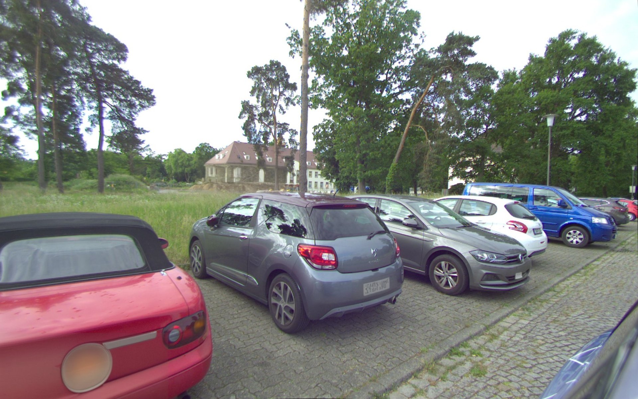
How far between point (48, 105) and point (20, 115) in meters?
3.35

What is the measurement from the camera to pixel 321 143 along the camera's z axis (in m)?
70.7

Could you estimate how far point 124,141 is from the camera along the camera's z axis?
4218cm

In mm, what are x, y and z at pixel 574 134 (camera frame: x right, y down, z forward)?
(36733, -8392, 46740)

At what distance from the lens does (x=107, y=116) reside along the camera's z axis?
138 ft

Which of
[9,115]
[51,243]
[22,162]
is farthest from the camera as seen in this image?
[22,162]

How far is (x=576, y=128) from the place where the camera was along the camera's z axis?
49.9 meters

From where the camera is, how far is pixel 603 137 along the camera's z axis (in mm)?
47752

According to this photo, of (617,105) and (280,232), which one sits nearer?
(280,232)

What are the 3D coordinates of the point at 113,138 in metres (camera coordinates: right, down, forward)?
(-24.92, -6.76, 40.76)

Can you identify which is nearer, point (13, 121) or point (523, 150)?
point (13, 121)

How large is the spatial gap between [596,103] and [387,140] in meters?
31.0

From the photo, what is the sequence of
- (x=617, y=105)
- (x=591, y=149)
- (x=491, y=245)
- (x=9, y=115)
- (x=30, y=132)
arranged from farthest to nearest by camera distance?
(x=591, y=149) > (x=617, y=105) > (x=30, y=132) > (x=9, y=115) > (x=491, y=245)

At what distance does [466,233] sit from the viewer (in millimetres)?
5206

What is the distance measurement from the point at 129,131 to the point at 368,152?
2991 cm

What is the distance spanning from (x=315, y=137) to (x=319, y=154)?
4.11 m

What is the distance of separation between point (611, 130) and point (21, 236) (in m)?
63.0

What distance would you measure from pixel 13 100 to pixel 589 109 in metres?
75.2

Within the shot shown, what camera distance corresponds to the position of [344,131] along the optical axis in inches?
1789

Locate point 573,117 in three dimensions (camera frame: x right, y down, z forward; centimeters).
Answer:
(3769, -1090, 4811)

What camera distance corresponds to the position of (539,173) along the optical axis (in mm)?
55227

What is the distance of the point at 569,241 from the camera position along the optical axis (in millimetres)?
10533

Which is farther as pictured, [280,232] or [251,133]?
[251,133]
